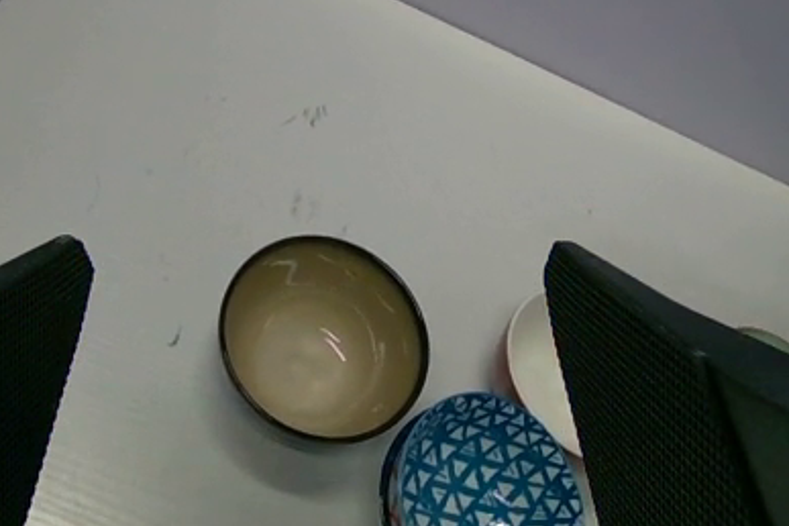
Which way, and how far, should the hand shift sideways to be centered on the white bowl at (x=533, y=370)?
The side-to-side move that centers the gripper on the white bowl at (x=533, y=370) is 13 cm to the right.
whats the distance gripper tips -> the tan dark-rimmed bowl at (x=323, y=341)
Measured at the fingertips, my distance to the tan dark-rimmed bowl at (x=323, y=341) is 36 cm.
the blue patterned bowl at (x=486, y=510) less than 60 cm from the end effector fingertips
Yes
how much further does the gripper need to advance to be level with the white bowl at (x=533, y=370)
The fingertips would draw level with the white bowl at (x=533, y=370) after a forward move of 16 cm.
